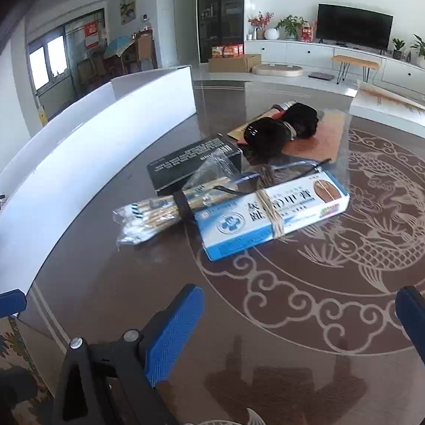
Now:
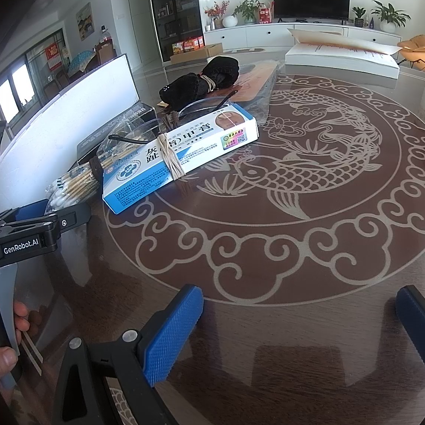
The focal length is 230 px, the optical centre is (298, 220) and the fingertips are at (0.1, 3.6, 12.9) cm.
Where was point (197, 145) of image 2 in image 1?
[302, 214]
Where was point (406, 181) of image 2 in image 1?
out of view
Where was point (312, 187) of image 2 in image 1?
[390, 266]
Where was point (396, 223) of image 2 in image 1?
out of view
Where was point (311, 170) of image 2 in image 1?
[388, 250]
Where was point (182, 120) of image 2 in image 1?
[276, 176]
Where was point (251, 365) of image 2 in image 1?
[350, 395]
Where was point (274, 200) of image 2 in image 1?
[364, 275]
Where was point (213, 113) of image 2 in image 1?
[309, 178]
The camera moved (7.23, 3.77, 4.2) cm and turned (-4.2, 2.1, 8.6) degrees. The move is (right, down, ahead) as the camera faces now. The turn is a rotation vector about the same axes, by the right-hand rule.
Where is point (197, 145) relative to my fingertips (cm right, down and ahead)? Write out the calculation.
Match in image 1: (302, 214)
Lens distortion: too large to triangulate
Depth ≈ 15.9 cm
Right of the camera ≈ -7.8 cm
Down from the camera ≈ -5.8 cm
Offset = (right, down, depth) - fingertips = (-7.8, -5.8, 15.9) - (0.1, 3.6, 12.9) = (-7.9, -9.4, 3.0) cm
Between the fingers? no
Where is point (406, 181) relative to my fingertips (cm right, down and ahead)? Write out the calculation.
Match in image 1: out of view, so can't triangulate
Depth ≈ 16.5 cm
Right of the camera ≈ 8.5 cm
Down from the camera ≈ -3.1 cm
Offset = (right, down, depth) - fingertips = (8.5, -3.1, 16.5) - (0.1, 3.6, 12.9) = (8.4, -6.7, 3.6) cm
Between the fingers? no
